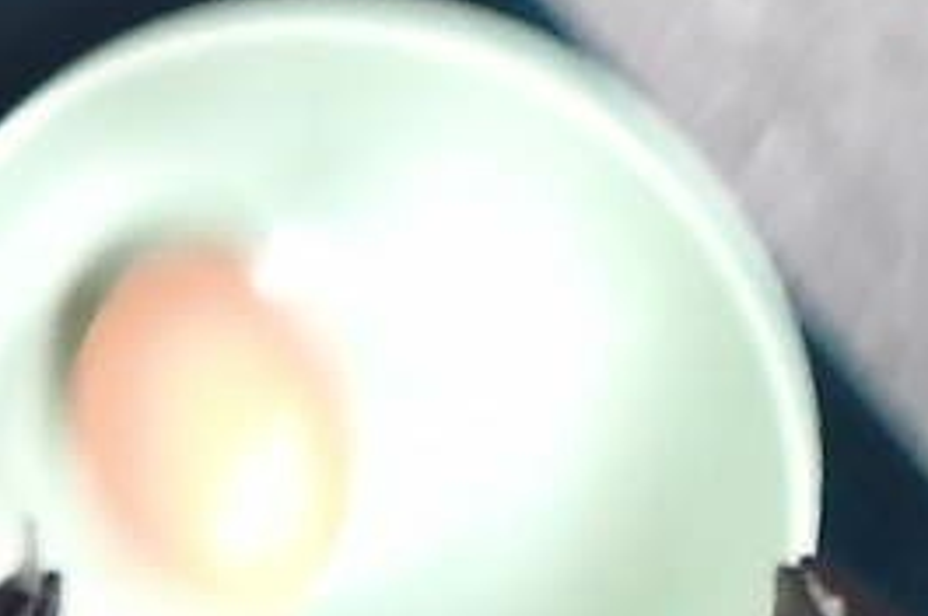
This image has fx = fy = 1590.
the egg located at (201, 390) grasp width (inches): 2.3
